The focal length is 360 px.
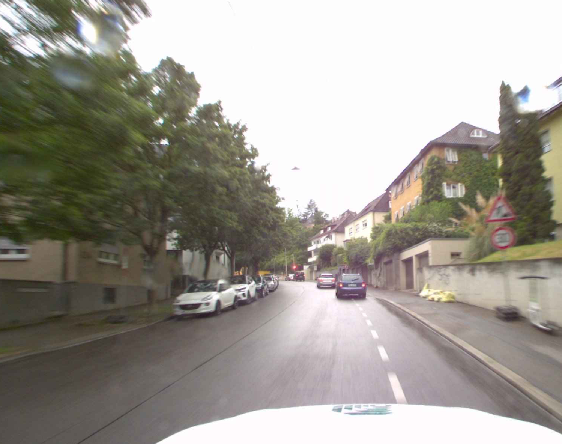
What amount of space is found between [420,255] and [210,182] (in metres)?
14.2

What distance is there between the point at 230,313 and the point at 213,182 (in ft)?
16.8

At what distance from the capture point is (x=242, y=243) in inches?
1261

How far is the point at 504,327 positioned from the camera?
722cm

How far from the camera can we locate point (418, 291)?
63.9ft

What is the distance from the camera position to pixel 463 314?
9526 mm

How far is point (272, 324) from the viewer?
10.4 meters

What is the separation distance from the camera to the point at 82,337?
11677mm

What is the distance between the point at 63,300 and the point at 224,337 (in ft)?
36.3

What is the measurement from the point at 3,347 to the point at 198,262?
22501 millimetres

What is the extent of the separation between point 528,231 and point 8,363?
1959 centimetres

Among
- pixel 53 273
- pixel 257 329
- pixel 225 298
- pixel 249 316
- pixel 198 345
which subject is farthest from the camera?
pixel 53 273

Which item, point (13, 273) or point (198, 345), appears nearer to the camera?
point (198, 345)

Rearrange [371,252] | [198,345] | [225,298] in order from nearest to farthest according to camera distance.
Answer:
[198,345]
[225,298]
[371,252]

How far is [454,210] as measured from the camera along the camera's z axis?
3094cm

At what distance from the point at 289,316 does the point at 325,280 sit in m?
23.1

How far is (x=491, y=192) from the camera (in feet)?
102

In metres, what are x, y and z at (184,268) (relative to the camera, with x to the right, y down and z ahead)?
(-7.78, 4.00, 32.90)

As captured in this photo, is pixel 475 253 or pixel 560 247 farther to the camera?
pixel 475 253

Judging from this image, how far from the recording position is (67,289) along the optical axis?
1706 centimetres

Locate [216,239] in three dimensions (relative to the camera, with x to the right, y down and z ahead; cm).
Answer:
(-402, 123, 2578)

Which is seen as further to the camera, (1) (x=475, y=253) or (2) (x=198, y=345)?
(1) (x=475, y=253)

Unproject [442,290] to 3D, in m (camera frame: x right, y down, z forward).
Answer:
(7.34, 3.02, 15.27)
